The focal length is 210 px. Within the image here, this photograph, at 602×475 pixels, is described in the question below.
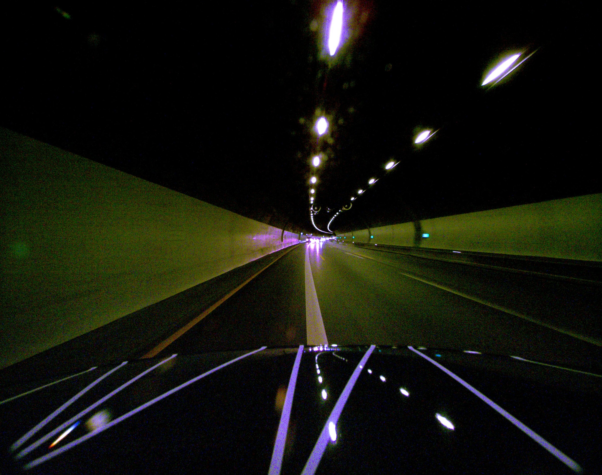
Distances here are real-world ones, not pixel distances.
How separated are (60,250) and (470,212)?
20976mm

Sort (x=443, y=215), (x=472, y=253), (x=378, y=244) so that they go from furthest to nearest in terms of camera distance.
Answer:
(x=378, y=244) > (x=443, y=215) > (x=472, y=253)

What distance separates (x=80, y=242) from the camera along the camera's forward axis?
3.75m

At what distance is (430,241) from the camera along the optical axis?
21764 mm

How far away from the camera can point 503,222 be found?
13639 millimetres

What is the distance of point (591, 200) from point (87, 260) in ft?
57.7

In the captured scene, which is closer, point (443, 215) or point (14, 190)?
point (14, 190)

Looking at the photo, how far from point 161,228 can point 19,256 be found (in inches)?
116

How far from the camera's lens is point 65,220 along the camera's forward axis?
3.51 metres

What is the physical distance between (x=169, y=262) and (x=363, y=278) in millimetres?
6871

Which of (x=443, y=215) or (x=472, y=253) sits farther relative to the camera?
(x=443, y=215)

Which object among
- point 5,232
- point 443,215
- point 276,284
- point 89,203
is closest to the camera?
point 5,232

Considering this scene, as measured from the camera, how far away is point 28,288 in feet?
9.92

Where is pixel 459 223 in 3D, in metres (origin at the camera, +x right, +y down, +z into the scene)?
(13.02, -1.38, 17.47)

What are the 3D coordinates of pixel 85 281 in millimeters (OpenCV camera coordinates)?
(-3900, 755, 3796)

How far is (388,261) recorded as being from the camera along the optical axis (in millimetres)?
14792

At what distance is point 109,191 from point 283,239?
30169mm

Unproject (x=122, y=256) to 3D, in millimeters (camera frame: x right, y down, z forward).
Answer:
(-3918, 370, 4612)

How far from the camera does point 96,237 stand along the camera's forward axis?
4034 mm

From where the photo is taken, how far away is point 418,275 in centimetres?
923

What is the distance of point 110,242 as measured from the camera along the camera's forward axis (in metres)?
4.34

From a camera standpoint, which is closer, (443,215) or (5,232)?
(5,232)

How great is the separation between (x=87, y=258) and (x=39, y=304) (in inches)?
38.6
